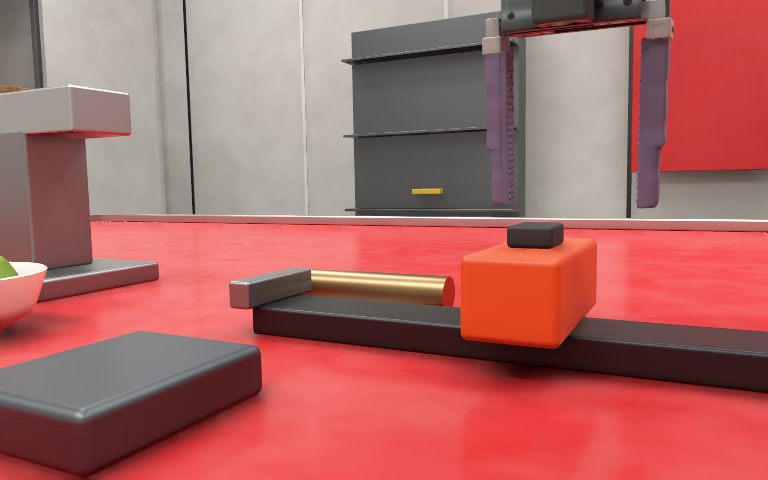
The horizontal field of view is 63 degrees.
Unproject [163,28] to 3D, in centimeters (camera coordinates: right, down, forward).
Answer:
(-172.5, -165.5, 489.5)

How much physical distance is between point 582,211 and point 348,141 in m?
1.60

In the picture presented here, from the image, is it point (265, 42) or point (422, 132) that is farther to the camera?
point (265, 42)

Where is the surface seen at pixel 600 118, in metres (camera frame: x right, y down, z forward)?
(1.207, -0.678, 3.488)

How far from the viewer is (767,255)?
3.085 feet

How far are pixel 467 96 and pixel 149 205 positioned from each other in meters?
2.73

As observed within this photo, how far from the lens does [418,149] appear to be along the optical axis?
3734mm

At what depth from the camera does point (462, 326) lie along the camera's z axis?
0.38m

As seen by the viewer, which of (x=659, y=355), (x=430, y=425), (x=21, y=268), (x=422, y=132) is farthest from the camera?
(x=422, y=132)

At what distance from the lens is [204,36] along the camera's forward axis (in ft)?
15.47

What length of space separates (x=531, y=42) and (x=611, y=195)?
99.5 centimetres

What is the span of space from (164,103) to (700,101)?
381.4 centimetres

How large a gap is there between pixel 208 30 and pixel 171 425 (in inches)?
191.17

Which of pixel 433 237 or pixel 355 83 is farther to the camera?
pixel 355 83

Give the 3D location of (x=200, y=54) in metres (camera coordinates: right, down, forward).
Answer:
(-1.393, -1.408, 4.749)

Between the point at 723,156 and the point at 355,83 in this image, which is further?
the point at 355,83

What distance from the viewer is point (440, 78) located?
11.914 feet

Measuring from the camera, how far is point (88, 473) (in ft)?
0.84

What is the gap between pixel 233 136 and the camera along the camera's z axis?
4676 mm

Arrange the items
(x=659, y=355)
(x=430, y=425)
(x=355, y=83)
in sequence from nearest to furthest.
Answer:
(x=430, y=425) < (x=659, y=355) < (x=355, y=83)

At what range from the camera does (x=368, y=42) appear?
382.1 centimetres

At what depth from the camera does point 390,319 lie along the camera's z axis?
446mm

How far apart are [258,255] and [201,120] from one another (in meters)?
4.03
